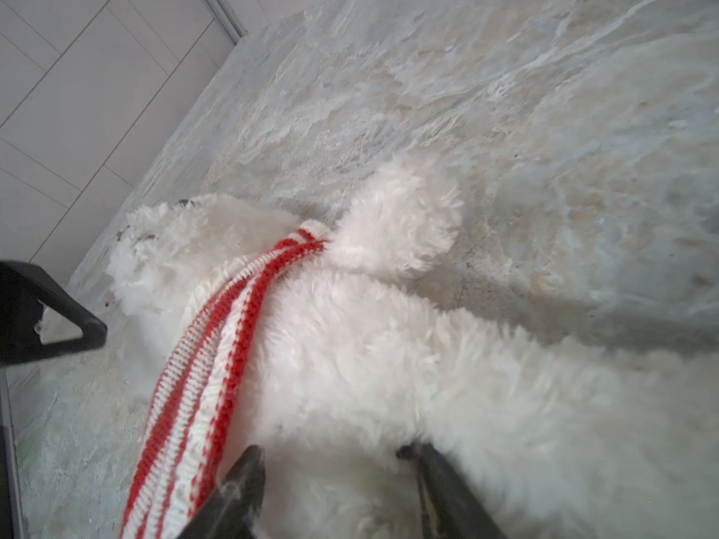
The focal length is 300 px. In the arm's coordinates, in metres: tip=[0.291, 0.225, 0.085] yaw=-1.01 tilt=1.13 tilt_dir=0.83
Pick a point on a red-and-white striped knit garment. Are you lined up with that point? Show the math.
Red-and-white striped knit garment: at (201, 375)
Spot straight below the gripper: (402, 478)
Offset right in the image ≈ -0.038 m
Offset up in the image ≈ 0.026 m
Image right, in the arm's axes = (cos(yaw), sin(yaw)) = (cos(-1.01), sin(-1.01)) = (0.532, -0.847)
Image up, in the arm's axes = (-sin(yaw), cos(yaw)) = (0.847, 0.532)
Move = offset right × image right + offset up × image up = -0.038 × (0.532, -0.847) + 0.026 × (0.847, 0.532) = (0.002, 0.046) m
Goal = tip + move = (0.291, 0.225) + (0.002, 0.046) = (0.293, 0.271) m
Length of the move = √(0.002² + 0.046²) = 0.046 m
Lined up (within 0.02 m)? 0.046 ≥ 0.02, so no
